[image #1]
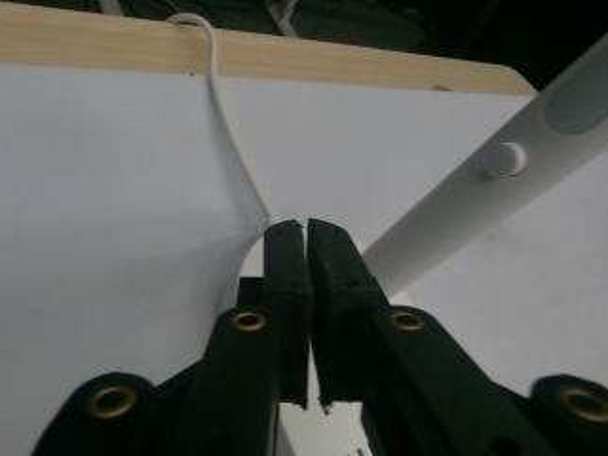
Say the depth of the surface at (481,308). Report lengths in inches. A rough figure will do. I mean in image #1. 12
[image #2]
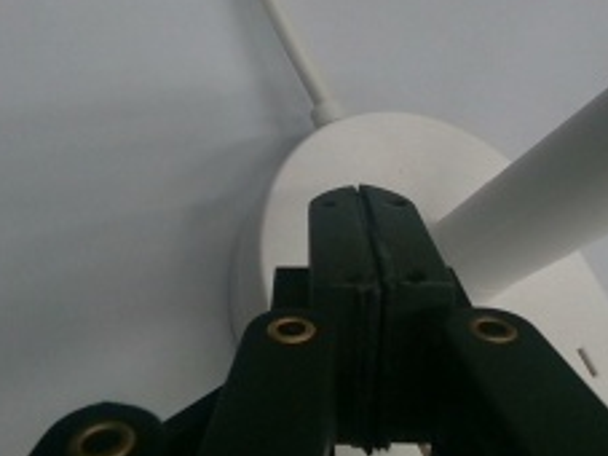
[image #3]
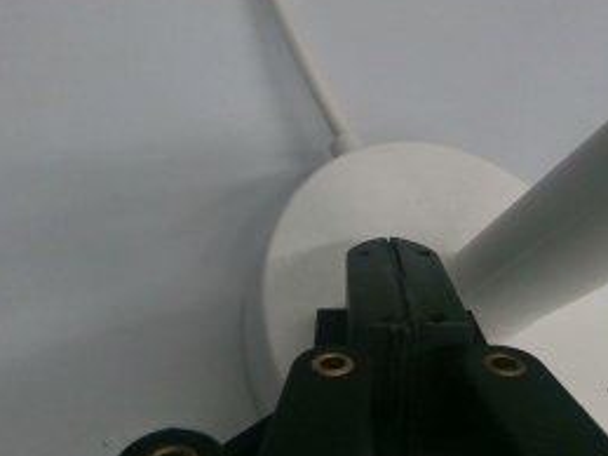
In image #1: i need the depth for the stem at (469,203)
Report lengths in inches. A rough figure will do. 5
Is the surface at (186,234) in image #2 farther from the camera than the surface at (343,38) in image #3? Nope
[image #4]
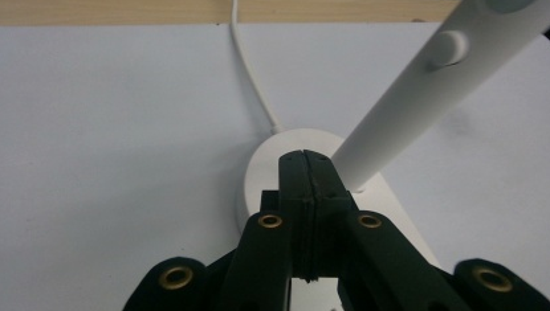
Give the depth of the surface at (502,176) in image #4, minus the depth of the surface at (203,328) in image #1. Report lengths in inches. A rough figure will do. 3
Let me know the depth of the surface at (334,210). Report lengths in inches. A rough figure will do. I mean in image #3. 5
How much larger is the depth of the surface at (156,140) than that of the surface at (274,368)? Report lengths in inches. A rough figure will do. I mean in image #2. 4
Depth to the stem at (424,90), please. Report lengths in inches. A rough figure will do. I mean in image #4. 4
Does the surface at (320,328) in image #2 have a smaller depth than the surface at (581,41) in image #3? Yep
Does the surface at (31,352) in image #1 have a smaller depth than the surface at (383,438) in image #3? Nope
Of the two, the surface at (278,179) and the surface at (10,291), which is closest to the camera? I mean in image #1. surface at (10,291)
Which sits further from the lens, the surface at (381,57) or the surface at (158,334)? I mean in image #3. surface at (381,57)
